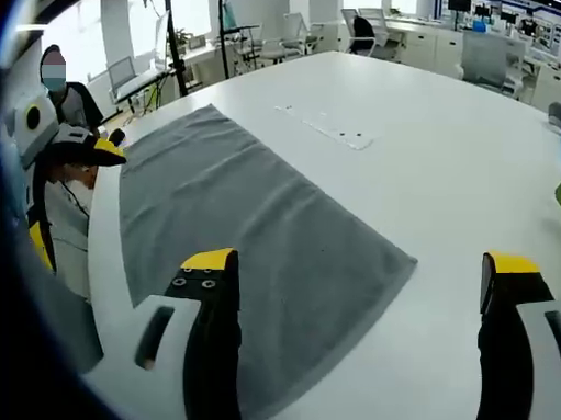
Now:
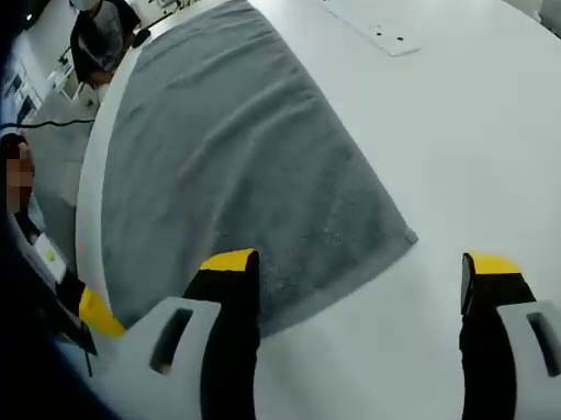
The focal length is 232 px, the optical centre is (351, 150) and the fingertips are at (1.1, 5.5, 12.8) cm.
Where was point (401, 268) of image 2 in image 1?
[412, 283]
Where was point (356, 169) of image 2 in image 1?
[361, 231]
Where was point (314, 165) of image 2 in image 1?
[334, 235]
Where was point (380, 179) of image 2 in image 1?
[379, 232]
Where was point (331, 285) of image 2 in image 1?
[366, 314]
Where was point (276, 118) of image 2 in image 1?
[294, 211]
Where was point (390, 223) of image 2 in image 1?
[396, 256]
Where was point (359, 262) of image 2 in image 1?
[385, 286]
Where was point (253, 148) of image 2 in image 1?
[287, 235]
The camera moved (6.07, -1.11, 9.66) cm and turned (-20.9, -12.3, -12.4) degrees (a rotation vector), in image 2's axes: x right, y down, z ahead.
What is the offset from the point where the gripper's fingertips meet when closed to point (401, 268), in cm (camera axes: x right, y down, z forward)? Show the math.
Match in image 1: (412, 283)
Lens distortion: too large to triangulate
Depth by eye ~ 14.7 cm
Right of the camera ~ 3.5 cm
Down from the camera ~ 8.4 cm
From the fingertips = (right, down, depth) - fingertips = (3.5, 8.4, 14.7) - (1.1, 5.5, 12.8) = (2.4, 2.9, 1.9) cm
Is that point where the fingertips would close? no
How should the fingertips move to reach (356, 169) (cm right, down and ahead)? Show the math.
Match in image 1: (361, 231)
Lens distortion: small
With the camera's turn undone = (361, 231) rotated by (20.9, 12.3, 12.4) degrees = (402, 150)
Parallax in x = 402 - 356 = 46 px
Pixels from centre = 402 - 351 = 51 px
Depth = (focal length * move right - pixels from centre * move ahead) / parallax = (232 * 6.07 - 51 * 9.66) / 46 = (1408.24 - 492.66) / 46 = 915.58 / 46 = 19.9 cm
Right of the camera = (x - centre x) * depth / focal length = (356 - 351) * 19.9 / 232 = 0.4 cm
Down from the camera = (y - centre y) * depth / focal length = (169 - 150) * 19.9 / 232 = 1.6 cm
From the fingertips = (right, down, depth) - fingertips = (0.4, 1.6, 19.9) - (1.1, 5.5, 12.8) = (-0.7, -3.9, 7.1) cm
Is that point where the fingertips would close? no
